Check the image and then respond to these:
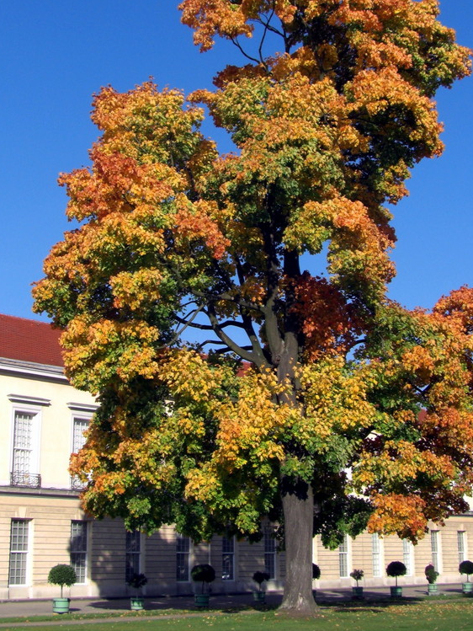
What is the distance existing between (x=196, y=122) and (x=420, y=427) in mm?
9646

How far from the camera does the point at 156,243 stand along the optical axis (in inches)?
768

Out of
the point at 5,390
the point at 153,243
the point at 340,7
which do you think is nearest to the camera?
the point at 153,243

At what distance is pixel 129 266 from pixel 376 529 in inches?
329

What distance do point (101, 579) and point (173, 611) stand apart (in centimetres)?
1177

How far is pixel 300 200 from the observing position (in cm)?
2154

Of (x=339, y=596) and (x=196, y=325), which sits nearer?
(x=196, y=325)

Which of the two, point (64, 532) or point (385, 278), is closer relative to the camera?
point (385, 278)

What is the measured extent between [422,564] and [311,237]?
3999 centimetres

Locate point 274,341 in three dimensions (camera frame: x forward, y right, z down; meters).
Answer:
(23.31, 1.00, 0.68)

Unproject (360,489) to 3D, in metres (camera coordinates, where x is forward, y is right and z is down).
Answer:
(21.23, 2.93, 4.09)

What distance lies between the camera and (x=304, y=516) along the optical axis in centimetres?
2258

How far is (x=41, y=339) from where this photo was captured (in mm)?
40445

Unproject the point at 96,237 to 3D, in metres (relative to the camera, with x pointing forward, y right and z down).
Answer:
(19.67, -3.09, -1.71)

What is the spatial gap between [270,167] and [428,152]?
17.3 ft

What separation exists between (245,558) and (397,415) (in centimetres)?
2459

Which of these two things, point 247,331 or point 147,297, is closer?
point 147,297

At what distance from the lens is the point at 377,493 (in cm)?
2167

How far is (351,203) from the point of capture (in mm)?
20833

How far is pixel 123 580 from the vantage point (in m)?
38.8

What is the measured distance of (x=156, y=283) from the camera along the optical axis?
1967 cm

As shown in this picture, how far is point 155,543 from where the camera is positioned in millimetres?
40319

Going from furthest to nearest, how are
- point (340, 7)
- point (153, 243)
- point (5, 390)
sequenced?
point (5, 390) > point (340, 7) > point (153, 243)
